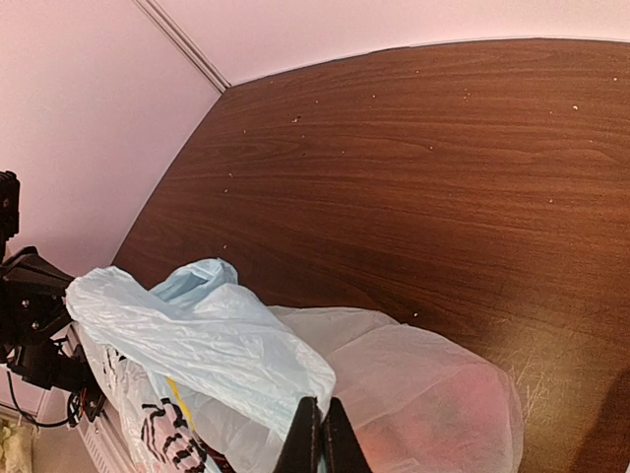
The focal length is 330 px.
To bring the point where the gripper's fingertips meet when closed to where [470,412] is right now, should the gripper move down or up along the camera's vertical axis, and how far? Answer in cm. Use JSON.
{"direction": "down", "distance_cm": 6.9}

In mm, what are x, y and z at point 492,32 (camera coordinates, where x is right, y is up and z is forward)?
(270, 315, 406)

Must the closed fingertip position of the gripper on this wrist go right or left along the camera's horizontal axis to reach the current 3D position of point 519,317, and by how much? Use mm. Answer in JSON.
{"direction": "right", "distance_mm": 154}

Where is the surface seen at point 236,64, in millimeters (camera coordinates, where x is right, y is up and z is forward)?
(-212, 433, 759)

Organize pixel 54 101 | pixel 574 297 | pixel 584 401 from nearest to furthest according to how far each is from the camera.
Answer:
1. pixel 584 401
2. pixel 574 297
3. pixel 54 101

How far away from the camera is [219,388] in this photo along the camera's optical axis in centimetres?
10.2

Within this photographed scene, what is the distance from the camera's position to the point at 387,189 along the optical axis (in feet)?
1.173

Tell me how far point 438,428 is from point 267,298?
22.9cm

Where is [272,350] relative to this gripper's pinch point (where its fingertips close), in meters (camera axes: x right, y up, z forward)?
(-0.017, 0.018, 0.009)

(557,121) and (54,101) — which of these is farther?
(54,101)

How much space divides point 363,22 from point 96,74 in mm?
591

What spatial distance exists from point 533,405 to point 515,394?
0.055 ft

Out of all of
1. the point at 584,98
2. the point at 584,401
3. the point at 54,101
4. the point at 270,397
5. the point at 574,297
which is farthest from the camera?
the point at 54,101

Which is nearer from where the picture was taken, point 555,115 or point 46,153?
point 555,115

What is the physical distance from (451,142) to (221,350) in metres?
0.332

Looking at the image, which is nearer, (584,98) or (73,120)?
(584,98)

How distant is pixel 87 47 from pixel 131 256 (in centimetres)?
49.4

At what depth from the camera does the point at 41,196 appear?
528 mm

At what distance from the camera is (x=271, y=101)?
62.2cm

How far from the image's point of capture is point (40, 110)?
49.7 centimetres

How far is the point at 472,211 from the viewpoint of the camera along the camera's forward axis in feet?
0.956

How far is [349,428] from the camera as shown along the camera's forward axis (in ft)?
0.240

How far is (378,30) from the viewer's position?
0.510 metres

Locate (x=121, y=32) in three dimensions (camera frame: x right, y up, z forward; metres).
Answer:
(-0.477, 0.486, 0.602)

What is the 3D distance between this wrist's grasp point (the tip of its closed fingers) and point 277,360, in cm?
2.2

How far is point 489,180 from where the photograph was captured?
29.7cm

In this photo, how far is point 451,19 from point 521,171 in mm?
316
